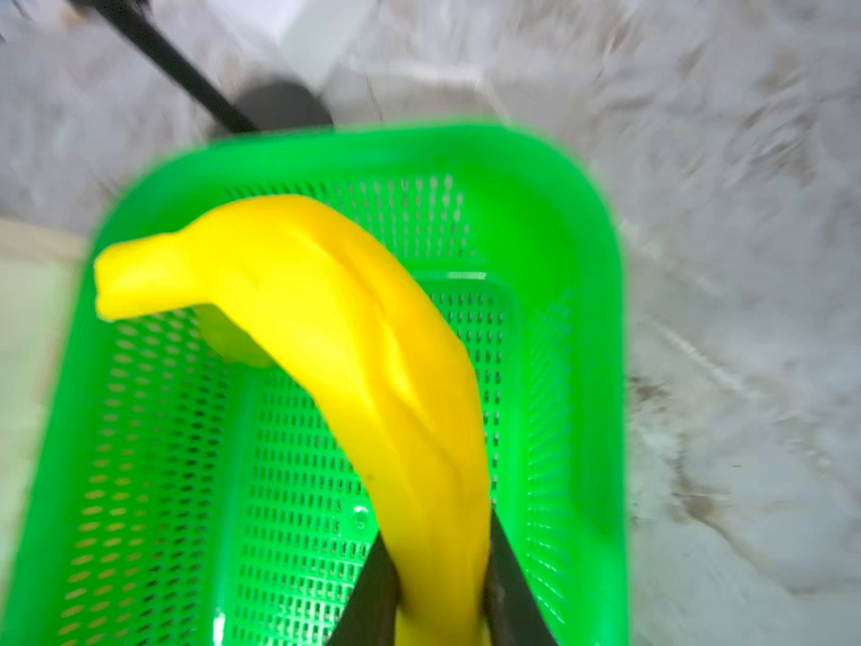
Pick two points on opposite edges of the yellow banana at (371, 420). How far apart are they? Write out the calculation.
Actual size: about 8.5 cm
Endpoints: (189, 225), (489, 547)
Apparent size = sqrt((489 - 189)^2 + (547 - 225)^2) = 440 px
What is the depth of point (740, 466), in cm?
19.4
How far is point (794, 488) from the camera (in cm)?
18.8
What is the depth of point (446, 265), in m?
0.233
